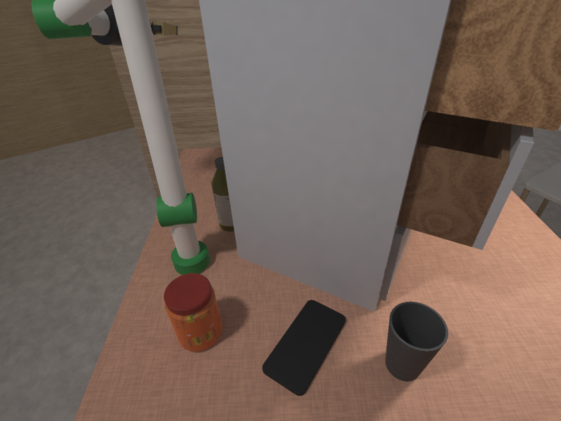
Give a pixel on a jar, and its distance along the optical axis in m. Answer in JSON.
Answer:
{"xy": [193, 311], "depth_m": 0.472}

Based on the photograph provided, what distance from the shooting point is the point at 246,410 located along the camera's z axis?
465 mm

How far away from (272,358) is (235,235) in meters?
0.24

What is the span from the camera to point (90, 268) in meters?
1.96

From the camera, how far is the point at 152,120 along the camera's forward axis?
49.8cm

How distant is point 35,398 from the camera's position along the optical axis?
4.587ft

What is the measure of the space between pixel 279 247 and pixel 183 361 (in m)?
0.24

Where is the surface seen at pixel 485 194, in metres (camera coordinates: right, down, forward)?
(0.241, -0.019, 0.396)

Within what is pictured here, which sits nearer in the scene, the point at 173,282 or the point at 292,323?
the point at 173,282

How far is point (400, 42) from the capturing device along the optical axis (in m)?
0.33

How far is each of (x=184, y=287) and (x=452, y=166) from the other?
0.39 meters

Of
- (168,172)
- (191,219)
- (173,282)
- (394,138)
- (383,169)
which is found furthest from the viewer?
(191,219)

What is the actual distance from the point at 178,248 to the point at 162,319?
128 mm

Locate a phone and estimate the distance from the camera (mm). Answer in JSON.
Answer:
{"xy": [303, 347], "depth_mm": 525}

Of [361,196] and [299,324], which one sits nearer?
[361,196]

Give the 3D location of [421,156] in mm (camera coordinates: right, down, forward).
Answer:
(170, -66, 407)

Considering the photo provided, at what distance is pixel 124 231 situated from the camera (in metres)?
2.21

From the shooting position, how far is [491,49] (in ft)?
1.04

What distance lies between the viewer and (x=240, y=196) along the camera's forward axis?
58.1 cm

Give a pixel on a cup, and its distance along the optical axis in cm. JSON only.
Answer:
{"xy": [416, 333], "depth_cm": 49.5}
